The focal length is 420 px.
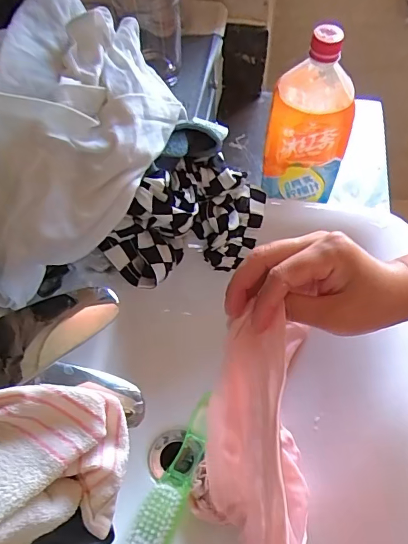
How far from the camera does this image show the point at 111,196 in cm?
36.2

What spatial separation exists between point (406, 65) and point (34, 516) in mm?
1225

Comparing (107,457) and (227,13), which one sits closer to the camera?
(107,457)

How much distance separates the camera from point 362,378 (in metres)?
0.398

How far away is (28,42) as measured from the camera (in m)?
0.362

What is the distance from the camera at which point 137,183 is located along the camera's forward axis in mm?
374

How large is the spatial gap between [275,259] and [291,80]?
0.993 feet

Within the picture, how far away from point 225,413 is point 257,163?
17.67 inches

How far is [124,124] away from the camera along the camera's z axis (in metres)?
0.362

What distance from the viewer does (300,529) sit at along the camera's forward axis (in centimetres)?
31.6

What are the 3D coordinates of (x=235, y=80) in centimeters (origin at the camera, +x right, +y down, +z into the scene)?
(5.3, -31.2, 75.5)

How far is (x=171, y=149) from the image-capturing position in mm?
422

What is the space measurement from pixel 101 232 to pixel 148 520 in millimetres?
279

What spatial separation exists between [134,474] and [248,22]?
0.673 meters

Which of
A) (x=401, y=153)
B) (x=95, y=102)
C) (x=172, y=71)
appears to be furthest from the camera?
(x=401, y=153)

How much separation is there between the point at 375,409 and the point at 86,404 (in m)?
0.272

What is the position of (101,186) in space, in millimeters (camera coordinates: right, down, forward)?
(-82, -66, 357)

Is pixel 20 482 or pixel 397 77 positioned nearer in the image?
pixel 20 482

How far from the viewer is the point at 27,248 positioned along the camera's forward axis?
34.0cm

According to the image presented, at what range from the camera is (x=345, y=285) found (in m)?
0.273

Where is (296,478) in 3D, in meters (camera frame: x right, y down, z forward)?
(0.078, 0.175, 0.338)

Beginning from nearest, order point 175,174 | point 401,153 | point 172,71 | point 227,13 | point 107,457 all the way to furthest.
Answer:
point 107,457 < point 175,174 < point 172,71 < point 227,13 < point 401,153

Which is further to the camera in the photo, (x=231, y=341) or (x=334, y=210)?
(x=334, y=210)
